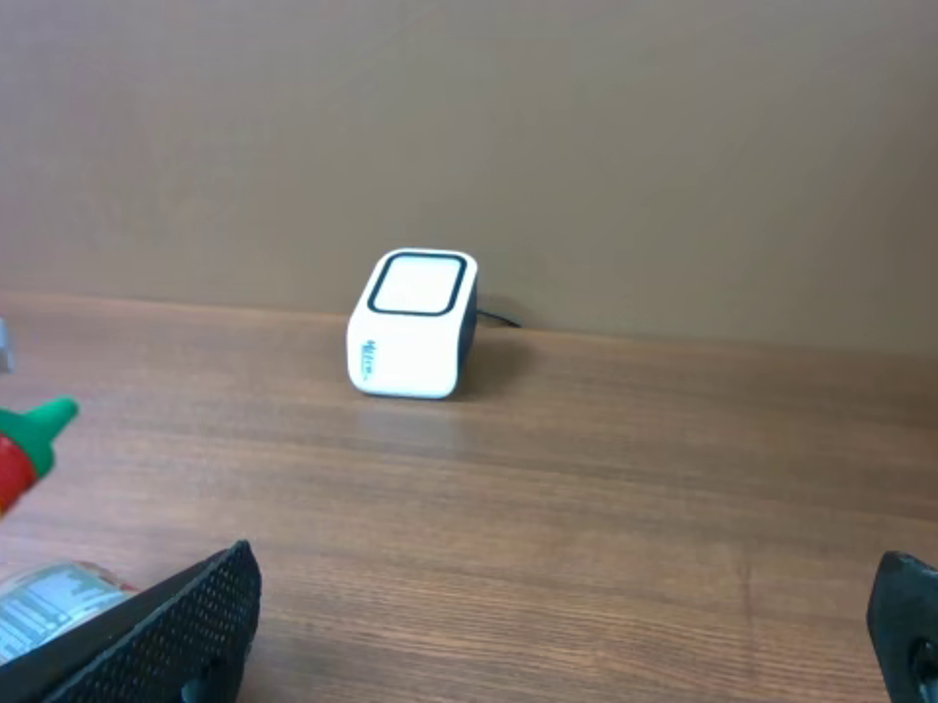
Which way would a fan aimed from the jar at the scanner push the air, left or right as seen by the camera? Return JSON.
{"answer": "right"}
If someone accidentally deleted half the image and the jar survived, which half went, right or left? Return JSON.
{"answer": "right"}
Suppose a sound pulse were emitted from the camera. Which would it hit later, the jar or the scanner? Return JSON.
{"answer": "the scanner"}
If a banner gradually covered the image from the top down, which of the jar or the scanner would be hidden first? Return JSON.
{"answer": "the scanner"}
If a photographer sorted just the scanner and the jar into near and far layers, would the scanner go in the background or the foreground? Return JSON.
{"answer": "the background"}
